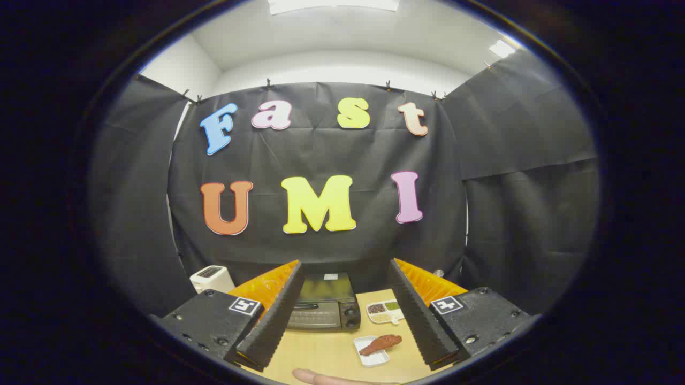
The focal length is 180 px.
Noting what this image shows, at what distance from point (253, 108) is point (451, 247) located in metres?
1.549

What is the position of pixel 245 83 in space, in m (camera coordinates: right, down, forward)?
(-0.718, -0.953, 0.805)

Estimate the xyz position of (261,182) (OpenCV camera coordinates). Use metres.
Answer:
(-0.419, -0.099, 0.786)

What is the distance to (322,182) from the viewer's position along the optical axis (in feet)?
2.774

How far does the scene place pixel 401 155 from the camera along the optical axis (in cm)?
92.6

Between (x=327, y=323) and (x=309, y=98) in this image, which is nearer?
(x=327, y=323)

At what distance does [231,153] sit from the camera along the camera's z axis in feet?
2.500

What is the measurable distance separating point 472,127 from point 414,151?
460 millimetres

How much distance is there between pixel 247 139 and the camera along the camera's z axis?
78.4 centimetres

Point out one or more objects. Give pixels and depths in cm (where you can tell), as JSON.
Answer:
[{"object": "pale wooden tabletop", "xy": [321, 353]}, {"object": "shut black toaster oven", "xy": [325, 305], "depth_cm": 40.2}, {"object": "reddish-brown drumstick-shaped food", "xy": [380, 344]}]

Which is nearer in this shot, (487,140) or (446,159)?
(487,140)

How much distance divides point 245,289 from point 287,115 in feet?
3.266

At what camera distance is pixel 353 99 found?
921 mm

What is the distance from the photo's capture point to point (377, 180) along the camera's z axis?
88.2 centimetres

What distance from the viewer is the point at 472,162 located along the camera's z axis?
0.843m

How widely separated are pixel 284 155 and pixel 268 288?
835 millimetres

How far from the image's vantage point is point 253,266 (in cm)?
71.3

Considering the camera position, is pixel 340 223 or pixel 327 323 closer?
pixel 327 323
